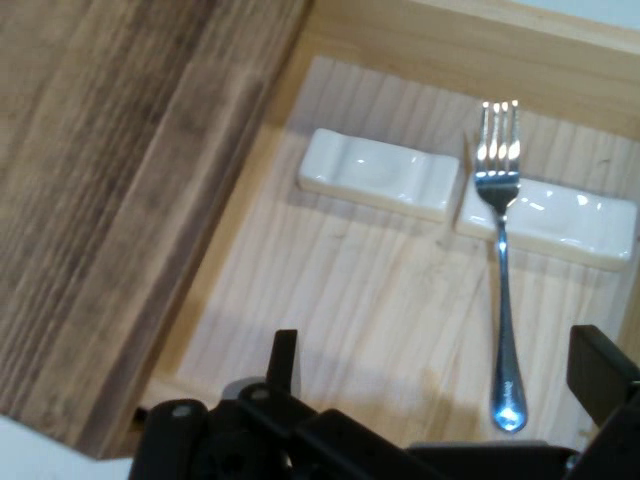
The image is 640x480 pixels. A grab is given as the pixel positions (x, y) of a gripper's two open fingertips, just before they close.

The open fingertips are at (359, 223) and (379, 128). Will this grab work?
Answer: Yes

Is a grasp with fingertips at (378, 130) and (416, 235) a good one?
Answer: Yes

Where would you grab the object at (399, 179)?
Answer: [[364, 219], [390, 136]]

